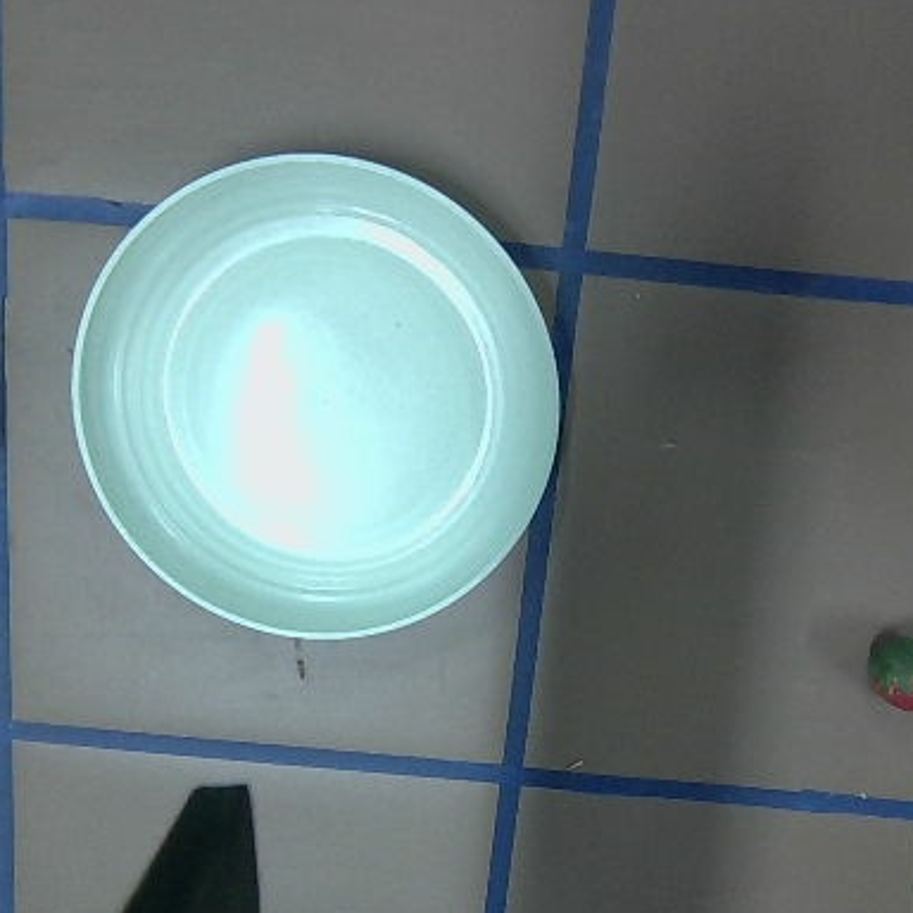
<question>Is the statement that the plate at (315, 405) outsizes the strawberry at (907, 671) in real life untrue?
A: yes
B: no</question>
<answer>B: no</answer>
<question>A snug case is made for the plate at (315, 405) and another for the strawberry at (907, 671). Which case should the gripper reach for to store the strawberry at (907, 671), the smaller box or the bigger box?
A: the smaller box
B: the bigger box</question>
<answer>A: the smaller box</answer>
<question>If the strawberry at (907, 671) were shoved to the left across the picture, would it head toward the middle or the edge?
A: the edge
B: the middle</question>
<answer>B: the middle</answer>
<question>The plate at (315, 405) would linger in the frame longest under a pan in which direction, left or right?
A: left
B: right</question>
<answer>A: left</answer>
